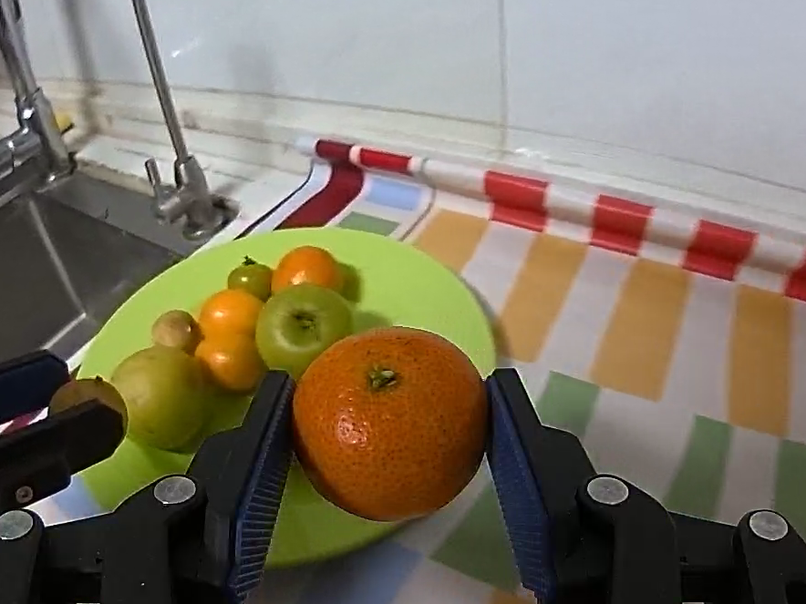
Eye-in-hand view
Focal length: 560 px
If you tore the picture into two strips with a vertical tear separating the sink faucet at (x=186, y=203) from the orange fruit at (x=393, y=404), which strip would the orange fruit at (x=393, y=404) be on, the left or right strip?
Right.
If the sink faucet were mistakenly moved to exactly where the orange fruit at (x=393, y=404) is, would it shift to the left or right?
Right.
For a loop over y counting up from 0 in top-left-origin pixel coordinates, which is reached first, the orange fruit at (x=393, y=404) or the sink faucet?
The sink faucet.
